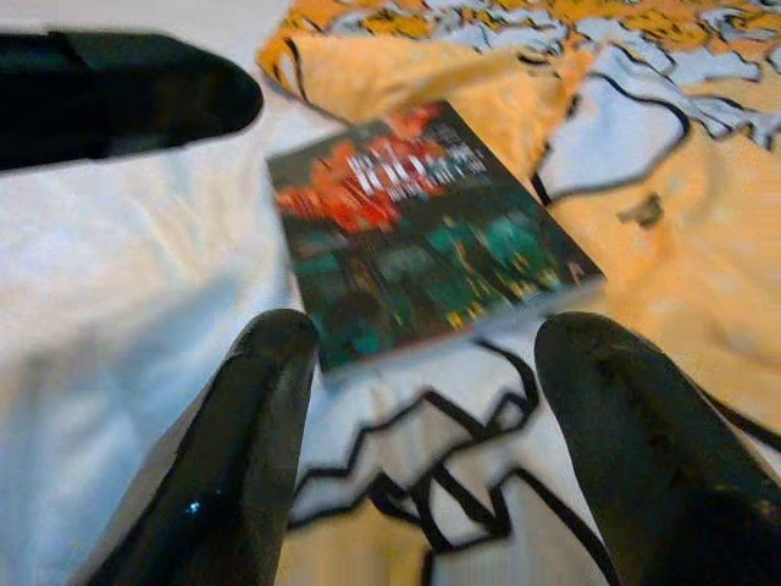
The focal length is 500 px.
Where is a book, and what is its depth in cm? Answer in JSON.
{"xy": [416, 237], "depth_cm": 27.0}
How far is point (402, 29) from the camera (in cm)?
59.9
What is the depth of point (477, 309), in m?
0.230
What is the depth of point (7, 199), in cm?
32.5
